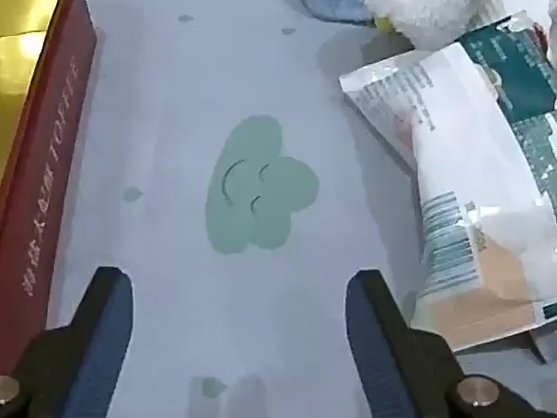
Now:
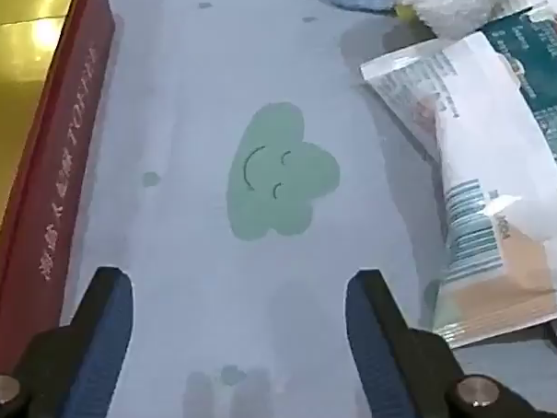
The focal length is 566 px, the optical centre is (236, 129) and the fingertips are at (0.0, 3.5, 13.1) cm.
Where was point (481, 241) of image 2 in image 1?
[457, 254]
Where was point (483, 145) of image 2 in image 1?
[460, 158]
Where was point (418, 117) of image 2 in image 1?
[396, 129]
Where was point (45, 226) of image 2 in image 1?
[28, 241]
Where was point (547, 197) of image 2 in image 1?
[523, 208]
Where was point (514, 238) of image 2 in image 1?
[490, 250]
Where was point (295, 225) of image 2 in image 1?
[274, 238]
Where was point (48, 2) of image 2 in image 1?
[33, 16]
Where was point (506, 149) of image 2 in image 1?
[483, 161]
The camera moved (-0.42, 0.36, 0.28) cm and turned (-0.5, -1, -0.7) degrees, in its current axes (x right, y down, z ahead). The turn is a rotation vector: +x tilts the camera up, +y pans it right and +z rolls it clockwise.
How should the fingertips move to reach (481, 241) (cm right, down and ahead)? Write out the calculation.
In image 1: (457, 254)
Lens distortion: too large to triangulate
Depth by eye ≈ 16.9 cm
Right of the camera ≈ 7.9 cm
Down from the camera ≈ 3.6 cm
Offset = (right, down, depth) − fingertips = (7.9, 3.6, 16.9) − (0.0, 3.5, 13.1) = (7.9, 0.1, 3.8) cm
Between the fingers? no
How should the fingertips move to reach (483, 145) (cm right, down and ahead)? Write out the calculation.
In image 1: (460, 158)
Lens distortion: too large to triangulate
Depth by eye ≈ 18.1 cm
Right of the camera ≈ 8.5 cm
Down from the camera ≈ 0.5 cm
Offset = (right, down, depth) − fingertips = (8.5, 0.5, 18.1) − (0.0, 3.5, 13.1) = (8.5, -3.0, 5.0) cm
Between the fingers? no
